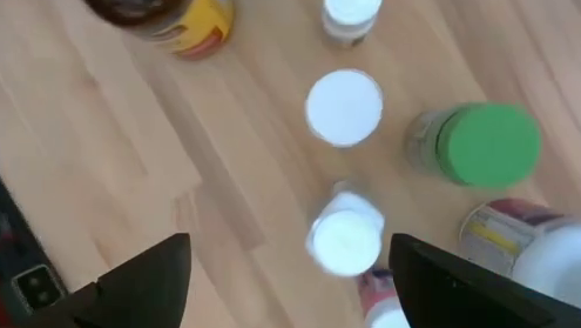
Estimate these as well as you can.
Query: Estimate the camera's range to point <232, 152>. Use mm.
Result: Approximately 311 millimeters.
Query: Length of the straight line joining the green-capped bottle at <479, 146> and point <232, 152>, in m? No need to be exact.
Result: approx 0.18 meters
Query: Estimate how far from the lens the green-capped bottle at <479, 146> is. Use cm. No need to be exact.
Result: Roughly 20 centimeters from the viewpoint.
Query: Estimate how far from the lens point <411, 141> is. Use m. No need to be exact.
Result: It's 0.28 meters away.
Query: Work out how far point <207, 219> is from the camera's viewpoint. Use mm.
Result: Looks like 364 millimeters.
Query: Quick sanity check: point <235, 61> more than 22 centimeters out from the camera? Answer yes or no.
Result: yes
